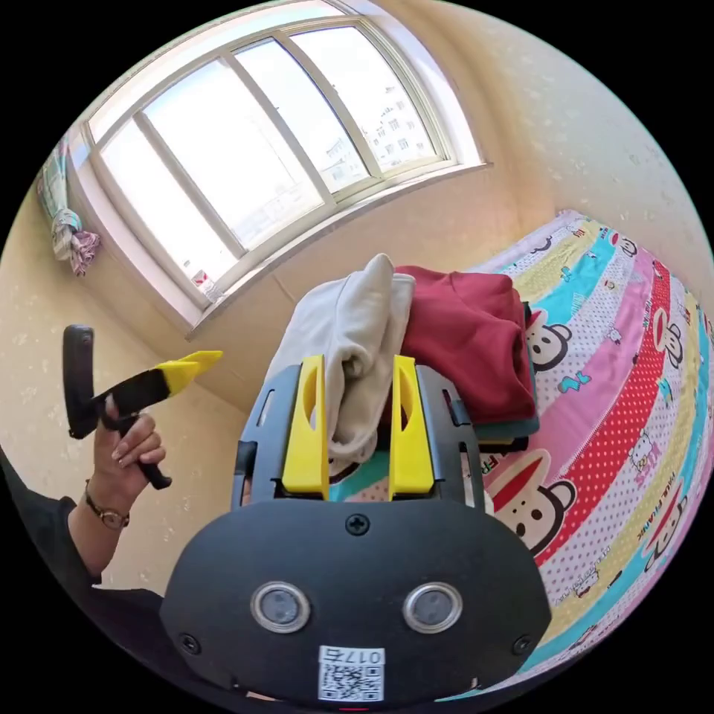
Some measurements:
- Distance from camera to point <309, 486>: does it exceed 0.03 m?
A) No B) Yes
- B
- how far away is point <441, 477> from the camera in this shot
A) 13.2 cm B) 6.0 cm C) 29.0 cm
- B
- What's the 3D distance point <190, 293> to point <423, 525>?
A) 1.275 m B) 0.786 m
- A
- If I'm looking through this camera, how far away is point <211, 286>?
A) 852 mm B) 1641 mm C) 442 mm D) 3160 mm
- A
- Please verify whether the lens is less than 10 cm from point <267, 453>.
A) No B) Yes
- B
